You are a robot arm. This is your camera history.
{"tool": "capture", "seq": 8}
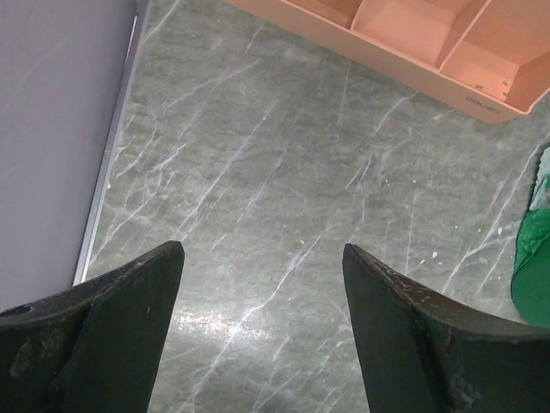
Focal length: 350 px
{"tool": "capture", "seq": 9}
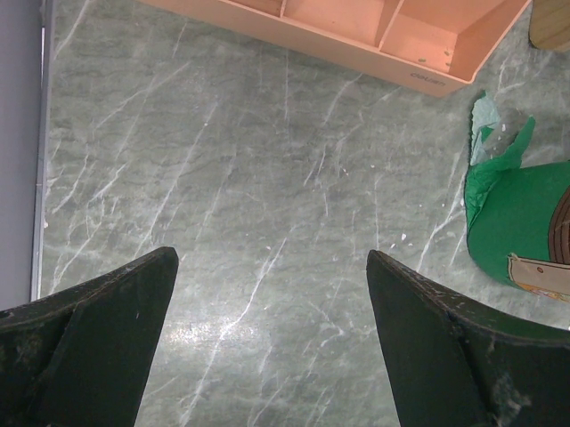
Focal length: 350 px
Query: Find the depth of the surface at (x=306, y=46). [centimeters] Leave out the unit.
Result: 29.1
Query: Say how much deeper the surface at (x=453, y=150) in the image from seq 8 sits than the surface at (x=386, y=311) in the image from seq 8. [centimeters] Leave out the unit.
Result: 22.6
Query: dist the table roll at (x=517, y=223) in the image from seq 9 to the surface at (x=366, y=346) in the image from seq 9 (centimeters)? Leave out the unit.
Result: 16.7
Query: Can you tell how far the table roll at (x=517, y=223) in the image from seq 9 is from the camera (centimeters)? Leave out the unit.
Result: 27.8
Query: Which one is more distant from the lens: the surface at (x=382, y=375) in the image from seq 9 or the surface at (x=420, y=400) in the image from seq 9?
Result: surface at (x=382, y=375) in the image from seq 9
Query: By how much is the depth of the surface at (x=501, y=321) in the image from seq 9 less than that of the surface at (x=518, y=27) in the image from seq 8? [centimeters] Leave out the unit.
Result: 20.7
